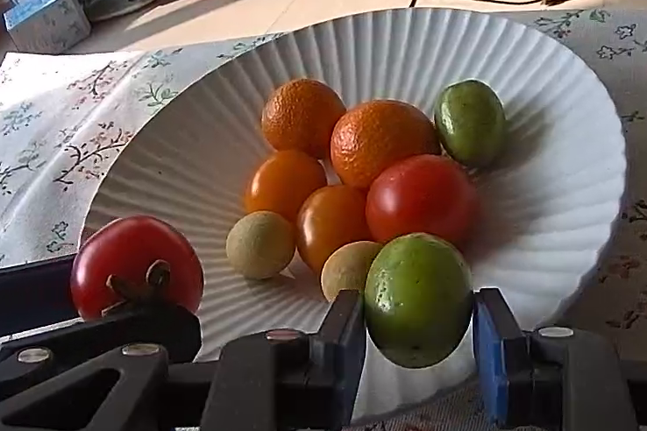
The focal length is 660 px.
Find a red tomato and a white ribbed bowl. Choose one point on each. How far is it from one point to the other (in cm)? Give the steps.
Red tomato: pixel (424, 194), depth: about 20.3 cm
White ribbed bowl: pixel (551, 197), depth: about 20.9 cm
Offset across the image: about 4.1 cm
Depth offset = 20.9 - 20.3 = 0.6 cm
Straight-line distance = sqrt(offset across the image^2 + depth offset^2) = sqrt(4.1^2 + 0.6^2) = 4.1 cm
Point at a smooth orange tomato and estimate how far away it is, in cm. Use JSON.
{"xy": [332, 217], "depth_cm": 22.1}
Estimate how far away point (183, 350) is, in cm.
14.3
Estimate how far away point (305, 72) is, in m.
0.295
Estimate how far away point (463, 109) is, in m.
0.232
